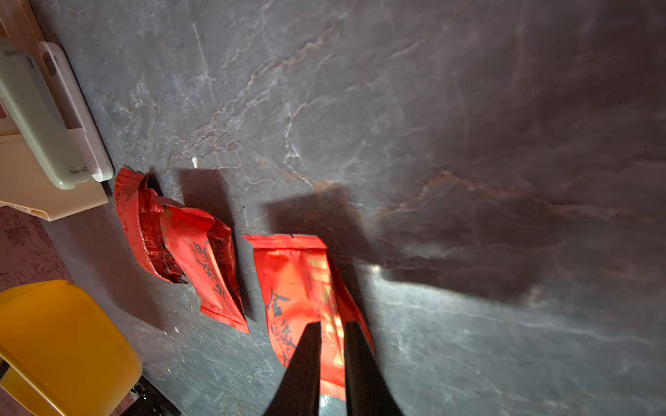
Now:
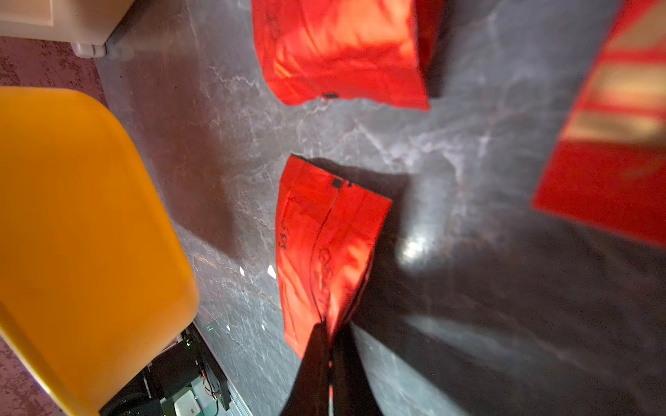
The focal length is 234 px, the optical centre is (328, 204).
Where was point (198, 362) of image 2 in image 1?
[155, 409]
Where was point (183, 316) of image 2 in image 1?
[130, 367]
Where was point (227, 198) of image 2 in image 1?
[148, 296]
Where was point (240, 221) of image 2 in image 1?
[157, 307]
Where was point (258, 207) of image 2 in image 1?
[162, 302]
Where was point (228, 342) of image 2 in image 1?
[172, 381]
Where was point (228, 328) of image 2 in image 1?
[169, 371]
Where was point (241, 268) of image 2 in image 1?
[165, 331]
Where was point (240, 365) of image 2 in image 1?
[182, 393]
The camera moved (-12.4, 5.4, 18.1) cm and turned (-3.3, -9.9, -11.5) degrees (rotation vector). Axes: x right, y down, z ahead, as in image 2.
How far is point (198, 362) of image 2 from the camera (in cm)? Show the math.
In image 1: (155, 409)
Lens distortion: small, but non-square pixels can throw off triangulation
Depth ≈ 37.0 cm
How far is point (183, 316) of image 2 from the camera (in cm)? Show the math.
In image 1: (130, 367)
Lens distortion: small, but non-square pixels can throw off triangulation
Depth ≈ 13.6 cm
